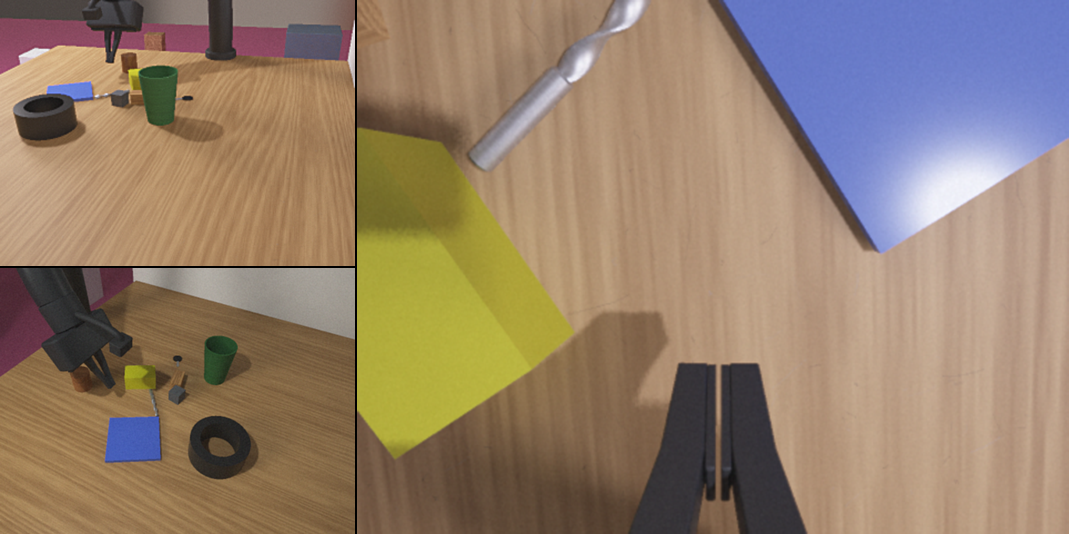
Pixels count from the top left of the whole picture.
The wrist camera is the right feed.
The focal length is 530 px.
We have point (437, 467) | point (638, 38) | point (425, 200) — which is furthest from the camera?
point (437, 467)

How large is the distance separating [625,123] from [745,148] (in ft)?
0.123

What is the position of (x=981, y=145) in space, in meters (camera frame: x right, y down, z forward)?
(0.076, -0.034, 0.150)

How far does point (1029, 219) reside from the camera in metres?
0.160

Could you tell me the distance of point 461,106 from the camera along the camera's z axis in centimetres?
16.3

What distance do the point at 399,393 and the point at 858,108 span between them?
145 mm

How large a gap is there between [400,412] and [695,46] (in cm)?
12.9

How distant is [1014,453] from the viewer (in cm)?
17.0

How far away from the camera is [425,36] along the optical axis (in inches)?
6.32

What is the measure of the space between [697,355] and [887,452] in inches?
2.72

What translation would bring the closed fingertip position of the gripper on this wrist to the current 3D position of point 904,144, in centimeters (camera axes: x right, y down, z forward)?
(5.3, -6.0, 3.4)

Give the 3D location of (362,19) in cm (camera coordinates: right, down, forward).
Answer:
(-9.9, -6.9, 14.9)

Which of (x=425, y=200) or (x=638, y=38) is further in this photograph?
(x=638, y=38)

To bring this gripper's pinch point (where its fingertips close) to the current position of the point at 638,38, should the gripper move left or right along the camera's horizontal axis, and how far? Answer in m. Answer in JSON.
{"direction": "left", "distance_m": 0.023}

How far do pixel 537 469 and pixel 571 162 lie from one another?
102mm

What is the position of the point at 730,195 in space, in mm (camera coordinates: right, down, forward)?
(5, -22, 163)

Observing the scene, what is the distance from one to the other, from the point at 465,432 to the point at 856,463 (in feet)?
0.425

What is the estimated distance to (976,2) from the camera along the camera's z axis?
0.145 m

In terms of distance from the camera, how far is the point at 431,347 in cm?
13.5

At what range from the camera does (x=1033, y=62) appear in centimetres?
14.7

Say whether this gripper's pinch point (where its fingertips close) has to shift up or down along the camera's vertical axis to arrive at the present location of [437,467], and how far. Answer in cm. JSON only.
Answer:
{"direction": "down", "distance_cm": 4.3}

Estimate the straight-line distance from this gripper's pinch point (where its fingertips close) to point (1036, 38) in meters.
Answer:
0.127

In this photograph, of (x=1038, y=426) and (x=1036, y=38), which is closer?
(x=1036, y=38)

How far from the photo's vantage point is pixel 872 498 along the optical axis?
17.4 centimetres

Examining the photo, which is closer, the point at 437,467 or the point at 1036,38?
the point at 1036,38

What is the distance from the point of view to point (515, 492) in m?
0.179

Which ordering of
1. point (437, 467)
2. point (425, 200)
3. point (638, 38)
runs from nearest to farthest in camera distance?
1. point (425, 200)
2. point (638, 38)
3. point (437, 467)
